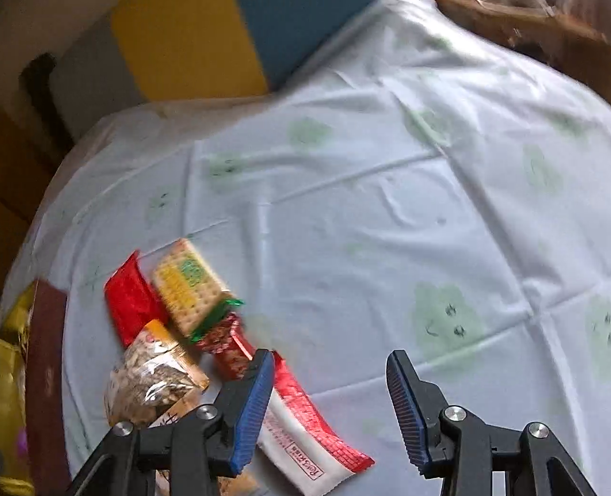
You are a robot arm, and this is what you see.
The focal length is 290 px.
1. How far off is the point at x=110, y=173 from the red packet at x=128, y=301?
457 mm
2. Which object, the point at x=450, y=123 or the point at x=453, y=427, has more distance to the camera?
the point at x=450, y=123
